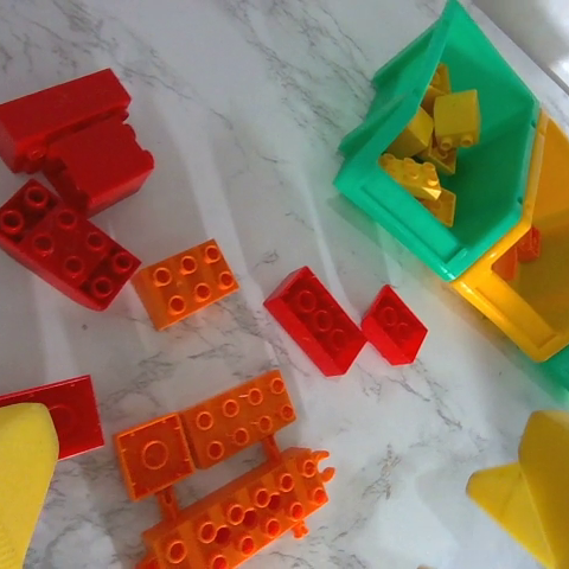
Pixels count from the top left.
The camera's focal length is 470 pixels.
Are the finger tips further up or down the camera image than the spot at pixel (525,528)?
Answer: Up
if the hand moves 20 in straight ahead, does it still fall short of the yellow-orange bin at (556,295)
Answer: Nope
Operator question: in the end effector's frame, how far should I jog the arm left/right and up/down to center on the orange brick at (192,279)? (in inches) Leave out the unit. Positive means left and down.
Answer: (1.9, 1.8)
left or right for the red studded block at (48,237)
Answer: left
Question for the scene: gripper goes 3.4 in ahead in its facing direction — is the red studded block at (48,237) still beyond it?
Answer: Yep
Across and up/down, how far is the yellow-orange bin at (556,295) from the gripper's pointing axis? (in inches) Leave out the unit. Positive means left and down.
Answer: (-9.3, 5.4)
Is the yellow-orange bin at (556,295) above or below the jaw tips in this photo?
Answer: Above
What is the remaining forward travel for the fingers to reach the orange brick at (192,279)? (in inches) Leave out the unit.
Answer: 5.7
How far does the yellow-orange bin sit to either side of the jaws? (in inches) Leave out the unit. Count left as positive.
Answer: -9.3
